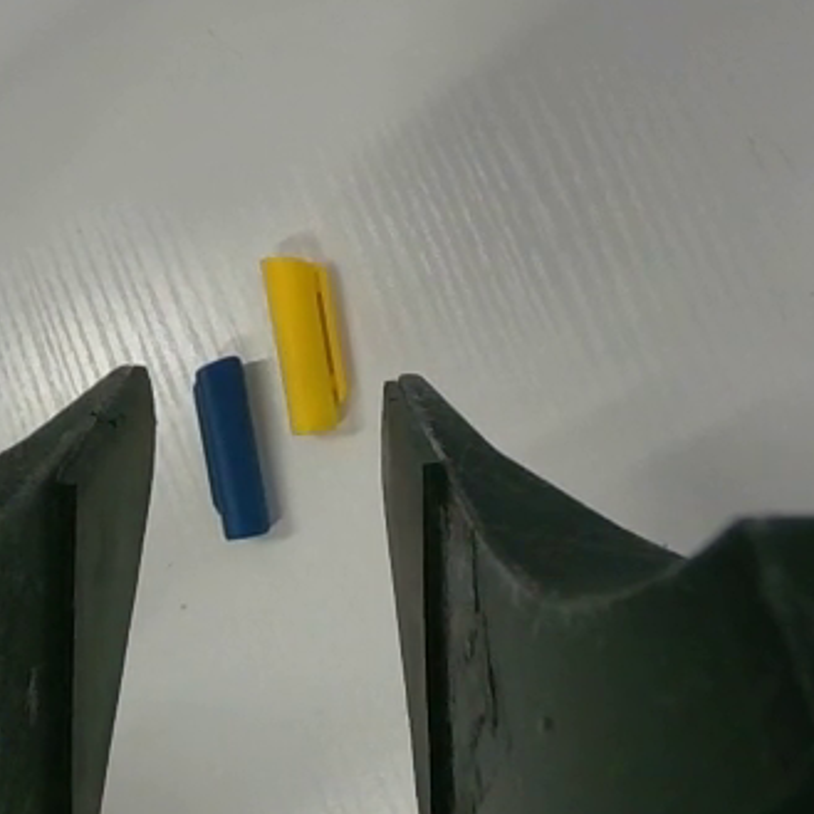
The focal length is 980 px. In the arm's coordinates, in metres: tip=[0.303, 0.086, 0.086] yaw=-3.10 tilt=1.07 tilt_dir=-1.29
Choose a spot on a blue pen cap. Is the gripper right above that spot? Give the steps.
Blue pen cap: at (218, 382)
Going straight down, the gripper lands at: (428, 392)
Gap right in the image ≈ -0.048 m
Gap up in the image ≈ 0.002 m
Image right, in the arm's axes = (cos(yaw), sin(yaw)) = (cos(-3.10), sin(-3.10)) = (-0.999, -0.042)
Image up, in the arm's axes = (-sin(yaw), cos(yaw)) = (0.042, -0.999)
Move = gap right * image right + gap up * image up = -0.048 * (-0.999, -0.042) + 0.002 * (0.042, -0.999) = (0.048, 0.000) m
New position = tip + move = (0.303, 0.086) + (0.048, 0.000) = (0.351, 0.086) m
Length of the move = sqrt(0.048^2 + 0.000^2) = 0.048 m
Lined up (within 0.02 m)? 0.048 >= 0.02, so no
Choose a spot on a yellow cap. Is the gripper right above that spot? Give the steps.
Yellow cap: at (300, 295)
Going straight down, the gripper lands at: (428, 392)
Gap right in the image ≈ -0.027 m
Gap up in the image ≈ 0.022 m
Image right, in the arm's axes = (cos(yaw), sin(yaw)) = (cos(-3.10), sin(-3.10)) = (-0.999, -0.042)
Image up, in the arm's axes = (-sin(yaw), cos(yaw)) = (0.042, -0.999)
Move = gap right * image right + gap up * image up = -0.027 * (-0.999, -0.042) + 0.022 * (0.042, -0.999) = (0.028, -0.021) m
New position = tip + move = (0.303, 0.086) + (0.028, -0.021) = (0.331, 0.065) m
Length of the move = sqrt(0.028^2 + (-0.021)^2) = 0.035 m
Lined up (within 0.02 m)? 0.035 >= 0.02, so no
